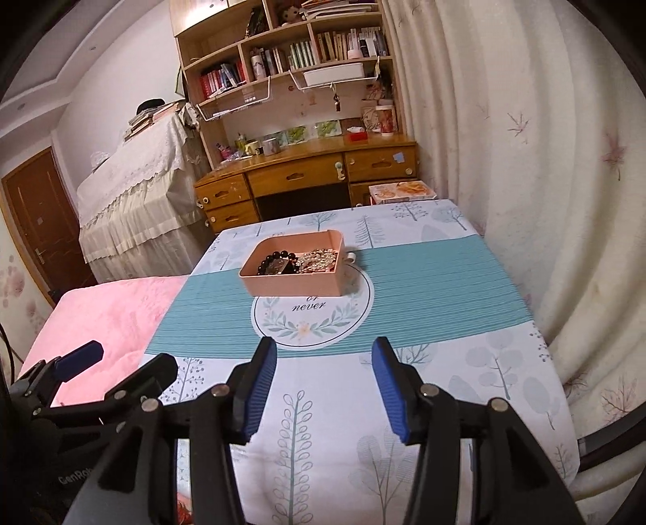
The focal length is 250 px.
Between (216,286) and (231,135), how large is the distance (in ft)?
4.849

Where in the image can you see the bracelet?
(279, 259)

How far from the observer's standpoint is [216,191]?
47.47 inches

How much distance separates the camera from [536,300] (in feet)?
1.265

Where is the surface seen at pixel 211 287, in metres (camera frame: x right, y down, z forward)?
(-0.241, 0.020, 0.490)

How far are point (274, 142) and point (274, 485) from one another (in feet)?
4.654

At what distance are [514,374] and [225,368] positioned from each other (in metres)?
0.392

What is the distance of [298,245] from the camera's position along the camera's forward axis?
0.502 m

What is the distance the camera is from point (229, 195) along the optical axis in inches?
47.92

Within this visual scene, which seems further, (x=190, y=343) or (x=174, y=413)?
(x=190, y=343)

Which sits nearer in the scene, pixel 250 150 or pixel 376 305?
pixel 376 305

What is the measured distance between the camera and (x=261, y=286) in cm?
41.6

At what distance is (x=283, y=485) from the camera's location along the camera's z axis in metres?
0.190

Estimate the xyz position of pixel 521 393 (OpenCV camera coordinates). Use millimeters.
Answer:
(234, 137, 199)

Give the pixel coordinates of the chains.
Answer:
[319, 259]

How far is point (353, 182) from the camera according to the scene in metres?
1.125

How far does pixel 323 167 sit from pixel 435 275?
90.0 centimetres

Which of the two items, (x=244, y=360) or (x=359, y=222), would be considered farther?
(x=359, y=222)

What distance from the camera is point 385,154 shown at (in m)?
1.014
